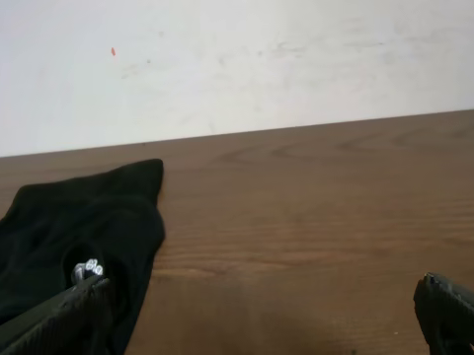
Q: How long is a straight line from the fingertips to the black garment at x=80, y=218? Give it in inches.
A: 13.5 inches
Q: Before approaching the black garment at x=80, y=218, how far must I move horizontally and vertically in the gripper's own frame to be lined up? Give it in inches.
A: 8.4 inches left and 5.1 inches down
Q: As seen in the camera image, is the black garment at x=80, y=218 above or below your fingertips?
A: above
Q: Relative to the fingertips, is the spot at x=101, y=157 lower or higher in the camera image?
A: higher
